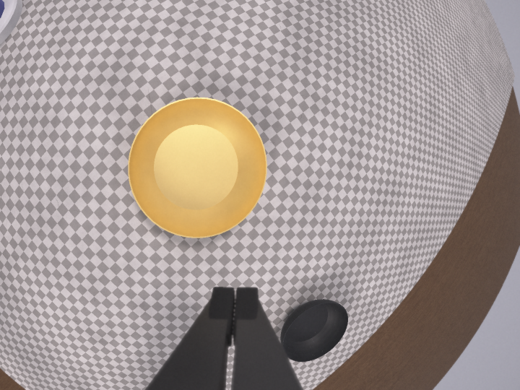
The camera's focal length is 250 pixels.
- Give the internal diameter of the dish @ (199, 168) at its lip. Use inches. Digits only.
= 5.3
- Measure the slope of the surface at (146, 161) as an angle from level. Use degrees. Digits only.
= 47
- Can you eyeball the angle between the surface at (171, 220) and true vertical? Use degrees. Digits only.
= 34
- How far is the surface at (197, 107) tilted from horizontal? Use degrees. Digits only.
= 59
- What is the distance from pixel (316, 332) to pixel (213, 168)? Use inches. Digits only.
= 11.4
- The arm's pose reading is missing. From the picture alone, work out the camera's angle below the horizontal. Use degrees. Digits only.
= 70
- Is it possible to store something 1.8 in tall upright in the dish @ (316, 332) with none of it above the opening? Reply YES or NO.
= NO
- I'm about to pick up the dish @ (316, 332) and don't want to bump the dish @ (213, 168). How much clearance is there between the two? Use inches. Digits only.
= 5.9
